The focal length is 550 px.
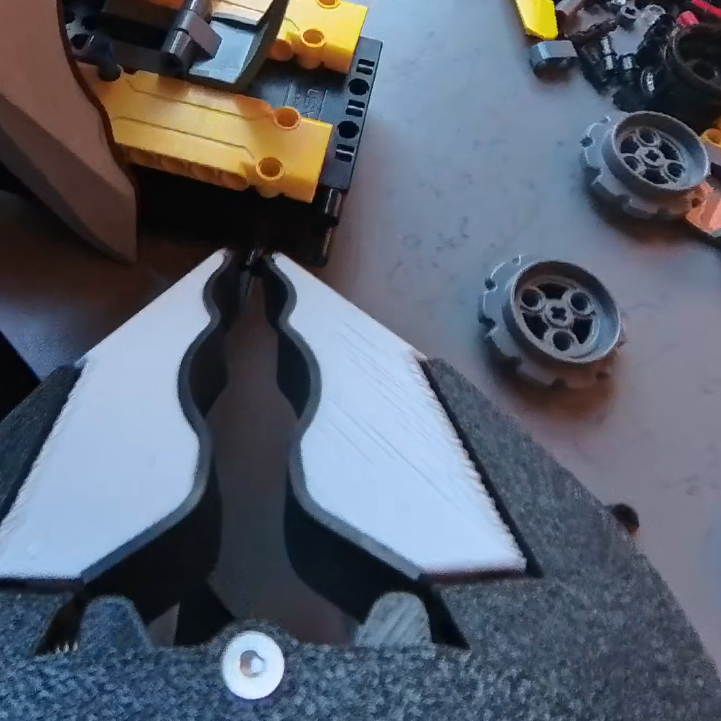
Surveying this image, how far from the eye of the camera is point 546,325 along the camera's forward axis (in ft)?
0.530

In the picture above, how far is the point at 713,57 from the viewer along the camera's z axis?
0.208 metres

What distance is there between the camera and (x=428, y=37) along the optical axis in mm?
201

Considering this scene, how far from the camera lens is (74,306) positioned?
0.140 meters

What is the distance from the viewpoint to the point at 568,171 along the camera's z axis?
0.640 feet

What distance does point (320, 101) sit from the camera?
0.489 feet
